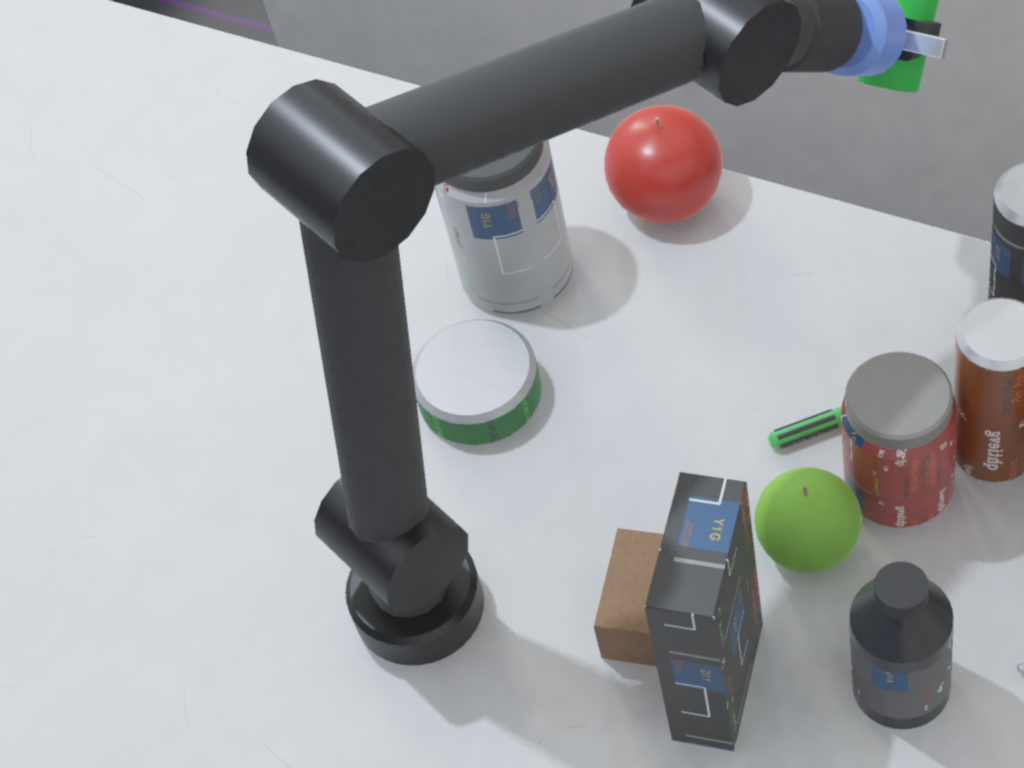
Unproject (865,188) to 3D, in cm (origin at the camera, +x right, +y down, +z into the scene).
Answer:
(34.2, -18.9, 206.4)

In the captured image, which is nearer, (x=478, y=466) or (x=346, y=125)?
(x=346, y=125)

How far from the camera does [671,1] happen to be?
45.16 inches

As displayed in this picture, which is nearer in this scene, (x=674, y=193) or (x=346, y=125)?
(x=346, y=125)

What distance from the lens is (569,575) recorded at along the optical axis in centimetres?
136.6

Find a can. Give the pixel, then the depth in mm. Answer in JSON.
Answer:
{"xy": [990, 390], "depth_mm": 1269}

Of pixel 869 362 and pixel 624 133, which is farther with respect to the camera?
pixel 624 133

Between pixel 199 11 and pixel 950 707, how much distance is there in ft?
5.26

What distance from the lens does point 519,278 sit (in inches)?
57.13

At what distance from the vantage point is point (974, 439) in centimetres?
132.1

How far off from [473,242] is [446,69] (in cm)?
83.4

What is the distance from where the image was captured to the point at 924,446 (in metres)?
1.28

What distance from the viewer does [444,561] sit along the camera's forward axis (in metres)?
1.28

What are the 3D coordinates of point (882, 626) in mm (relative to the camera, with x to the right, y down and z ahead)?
(208, 136, 1198)

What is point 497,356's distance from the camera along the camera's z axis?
1428mm

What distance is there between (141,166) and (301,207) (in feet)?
2.02

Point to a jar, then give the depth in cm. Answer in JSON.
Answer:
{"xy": [509, 231], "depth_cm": 140.9}

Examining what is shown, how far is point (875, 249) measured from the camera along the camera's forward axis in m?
1.48

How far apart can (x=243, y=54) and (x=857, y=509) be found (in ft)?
2.13
